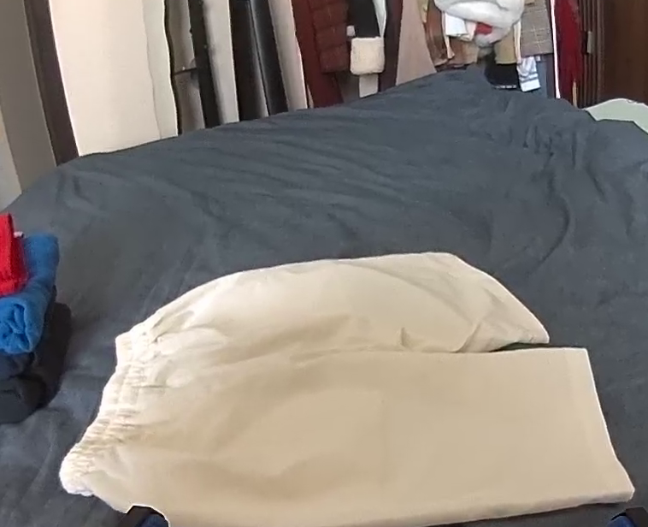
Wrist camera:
In the real scene, pixel [639, 398] and pixel [484, 520] are separated by 0.17 meters, point to point.
Pixel [484, 520] lies at roughly 0.25 meters from the camera.
Relative to pixel [639, 398], pixel [441, 317] is further back by 0.12 meters.
In this photo, of pixel [457, 135] and pixel [36, 123], the one closer to the camera is pixel [457, 135].
Of pixel [130, 399] and pixel [590, 227], the camera is farther from pixel [590, 227].
The real-world distance between pixel [457, 135] and pixel [590, 227] is approximately 0.56 meters.
